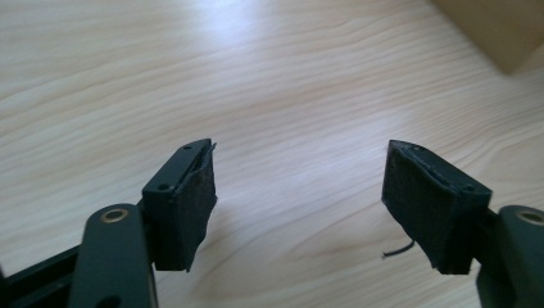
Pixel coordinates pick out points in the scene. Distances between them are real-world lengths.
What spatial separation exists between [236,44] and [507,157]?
17.3cm

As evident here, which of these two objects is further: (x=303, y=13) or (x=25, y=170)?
(x=303, y=13)

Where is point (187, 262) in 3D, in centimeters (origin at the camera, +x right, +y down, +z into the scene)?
(-2.2, 2.9, 7.4)

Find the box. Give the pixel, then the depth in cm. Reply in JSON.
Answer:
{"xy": [507, 32], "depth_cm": 17.3}

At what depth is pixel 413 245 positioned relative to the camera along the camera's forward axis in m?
0.13

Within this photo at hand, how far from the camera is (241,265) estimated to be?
4.63 inches

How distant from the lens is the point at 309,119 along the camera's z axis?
157 millimetres

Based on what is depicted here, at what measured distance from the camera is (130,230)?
0.06m

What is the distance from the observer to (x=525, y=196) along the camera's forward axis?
0.469ft

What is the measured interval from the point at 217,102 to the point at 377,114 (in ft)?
0.31

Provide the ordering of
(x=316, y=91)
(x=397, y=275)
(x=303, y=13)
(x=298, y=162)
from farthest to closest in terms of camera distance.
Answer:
1. (x=303, y=13)
2. (x=316, y=91)
3. (x=298, y=162)
4. (x=397, y=275)

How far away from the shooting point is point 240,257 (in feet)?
0.39

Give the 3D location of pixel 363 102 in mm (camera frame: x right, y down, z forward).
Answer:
(56, -31, 167)

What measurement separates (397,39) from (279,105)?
10.8 cm

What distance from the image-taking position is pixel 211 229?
12.4cm

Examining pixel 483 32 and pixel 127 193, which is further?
pixel 483 32

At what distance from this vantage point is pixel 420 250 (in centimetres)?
12.6

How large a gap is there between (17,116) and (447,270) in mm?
196
